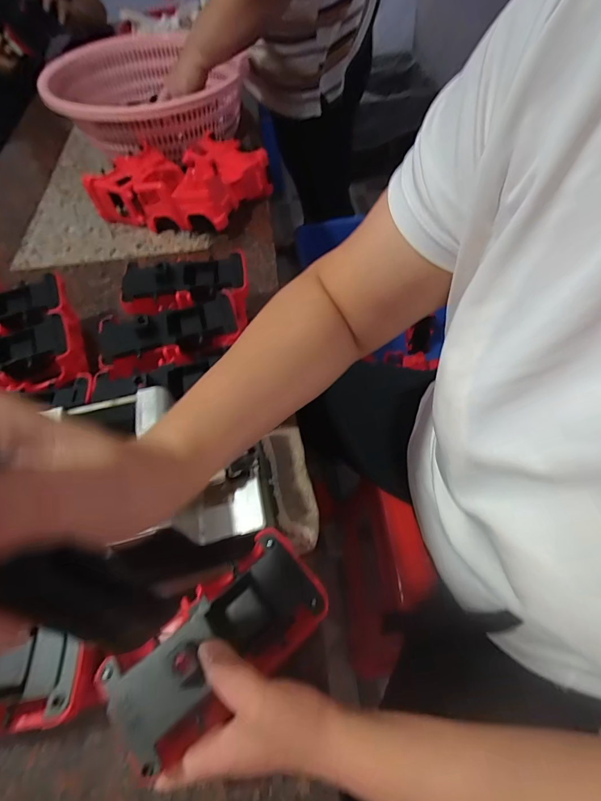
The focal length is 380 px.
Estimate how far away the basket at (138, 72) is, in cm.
73.5
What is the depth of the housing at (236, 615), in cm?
27.6
